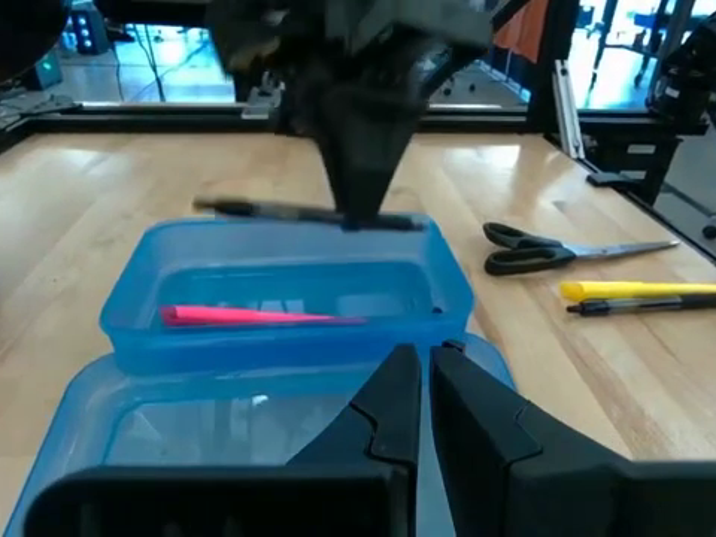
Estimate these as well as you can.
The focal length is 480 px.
(1) How much distance lies between the spot at (243,451) and the spot at (624,412), point to point?
A: 10.3 cm
B: 21.7 cm
C: 95.0 cm
D: 45.4 cm
Solution: B
(2) closest to cam between the spot at (36,167) and the spot at (463,463)?
A: the spot at (463,463)
B: the spot at (36,167)
Solution: A
(3) From where the camera sits, does the spot at (433,75) lie nearer than the spot at (664,340)?
A: No
B: Yes
Solution: B
(4) What depth would a depth sensor at the camera report for the spot at (52,155)?
A: 359.8 cm
B: 114.5 cm
C: 64.6 cm
D: 203.0 cm
Solution: C
